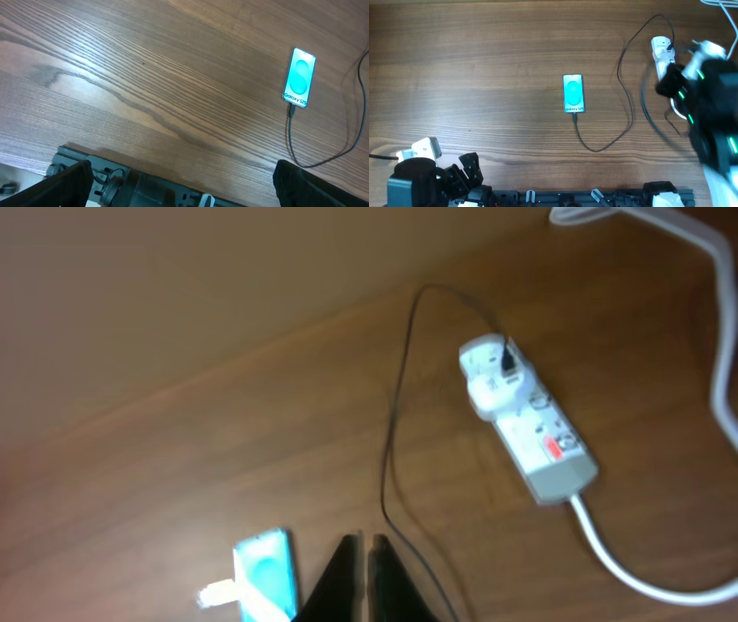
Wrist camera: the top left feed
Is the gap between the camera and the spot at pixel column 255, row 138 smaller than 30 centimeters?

no

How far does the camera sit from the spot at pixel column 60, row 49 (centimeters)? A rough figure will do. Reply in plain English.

Relative to the camera, the spot at pixel column 60, row 49 sits at a depth of 36 centimeters.

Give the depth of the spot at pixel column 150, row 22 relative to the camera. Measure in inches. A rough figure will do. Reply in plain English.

The spot at pixel column 150, row 22 lies at roughly 16 inches from the camera.

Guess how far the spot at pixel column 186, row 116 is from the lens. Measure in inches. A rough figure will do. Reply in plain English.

The spot at pixel column 186, row 116 lies at roughly 16 inches from the camera.

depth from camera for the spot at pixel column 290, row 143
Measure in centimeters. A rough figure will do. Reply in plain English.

The spot at pixel column 290, row 143 has a depth from the camera of 44 centimeters.

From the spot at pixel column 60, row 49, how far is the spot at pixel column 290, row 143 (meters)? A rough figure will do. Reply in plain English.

In the real scene, the spot at pixel column 60, row 49 and the spot at pixel column 290, row 143 are separated by 0.54 meters, point to point.

